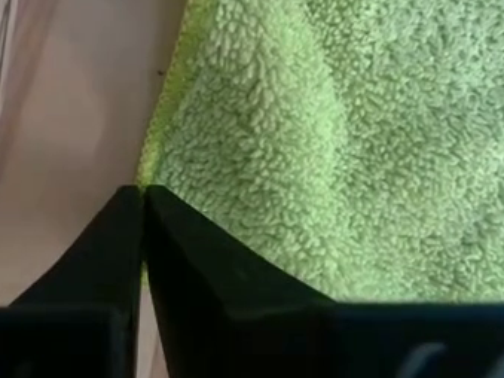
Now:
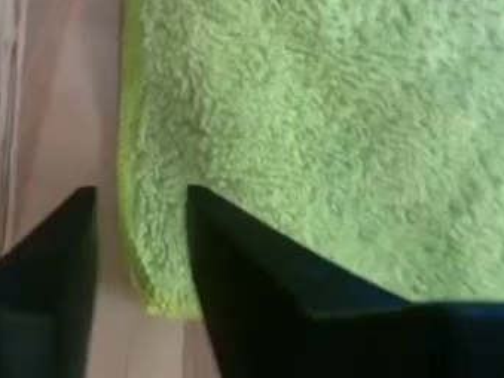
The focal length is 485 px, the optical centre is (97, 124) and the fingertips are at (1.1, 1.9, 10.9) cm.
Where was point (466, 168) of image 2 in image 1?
[484, 203]
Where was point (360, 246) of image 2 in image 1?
[378, 276]
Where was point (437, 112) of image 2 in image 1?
[467, 141]
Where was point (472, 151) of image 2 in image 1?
[494, 185]
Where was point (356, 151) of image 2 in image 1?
[380, 174]
